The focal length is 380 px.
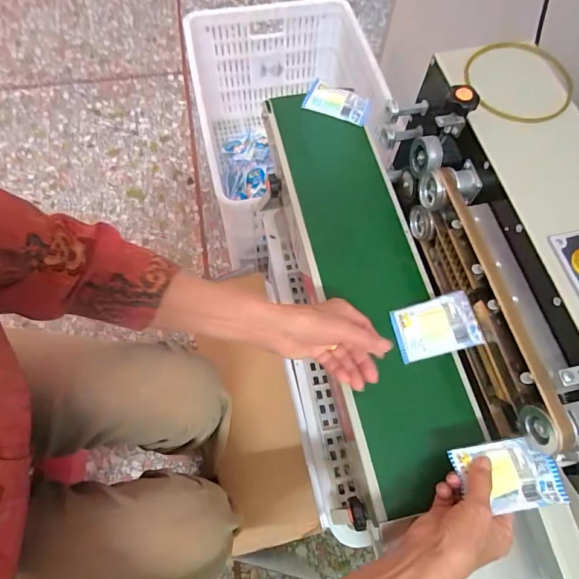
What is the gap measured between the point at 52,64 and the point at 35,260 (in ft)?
4.55

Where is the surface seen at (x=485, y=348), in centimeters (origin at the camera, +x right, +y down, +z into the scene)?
(22.5, 7.0, 42.7)

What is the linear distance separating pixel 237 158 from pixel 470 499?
40.50 inches

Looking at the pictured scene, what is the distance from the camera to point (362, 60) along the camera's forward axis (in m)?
1.07

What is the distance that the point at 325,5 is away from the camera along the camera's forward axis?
3.257 ft

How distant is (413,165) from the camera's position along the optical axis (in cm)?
51.8

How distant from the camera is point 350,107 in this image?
2.073 ft

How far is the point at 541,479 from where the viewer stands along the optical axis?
35.8cm

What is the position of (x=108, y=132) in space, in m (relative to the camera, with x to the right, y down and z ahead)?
(-0.562, -0.479, 1.212)

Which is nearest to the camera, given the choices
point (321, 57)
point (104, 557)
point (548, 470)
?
point (104, 557)

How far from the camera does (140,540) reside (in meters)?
0.31

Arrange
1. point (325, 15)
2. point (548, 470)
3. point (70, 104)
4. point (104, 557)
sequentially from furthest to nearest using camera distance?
point (70, 104) → point (325, 15) → point (548, 470) → point (104, 557)

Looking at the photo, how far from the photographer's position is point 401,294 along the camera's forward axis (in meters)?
0.63

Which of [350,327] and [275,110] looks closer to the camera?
[350,327]

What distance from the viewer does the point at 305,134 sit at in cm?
65.4

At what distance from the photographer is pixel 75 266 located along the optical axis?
1.079ft

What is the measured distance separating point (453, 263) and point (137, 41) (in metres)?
1.39

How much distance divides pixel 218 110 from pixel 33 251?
3.426ft

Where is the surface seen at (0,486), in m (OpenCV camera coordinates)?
(-0.202, 0.139, 0.249)

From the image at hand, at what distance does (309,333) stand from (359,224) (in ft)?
1.14

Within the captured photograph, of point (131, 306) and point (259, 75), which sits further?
point (259, 75)

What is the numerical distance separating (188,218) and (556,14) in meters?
1.01

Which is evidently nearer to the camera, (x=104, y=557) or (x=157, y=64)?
(x=104, y=557)
